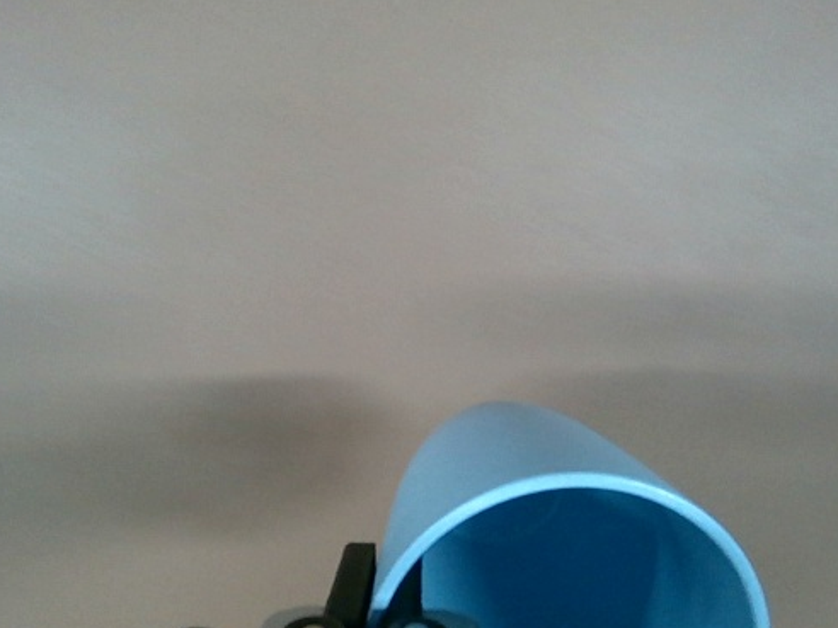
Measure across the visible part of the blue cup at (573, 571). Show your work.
Actual size ≈ 7.9 cm
Opposite edges: (381, 564), (755, 578)
Size in the image = √((755 − 381)² + (578 − 564)²) = 374 px
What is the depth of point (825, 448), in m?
0.373
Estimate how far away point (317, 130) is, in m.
0.313
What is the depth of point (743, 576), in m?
0.138
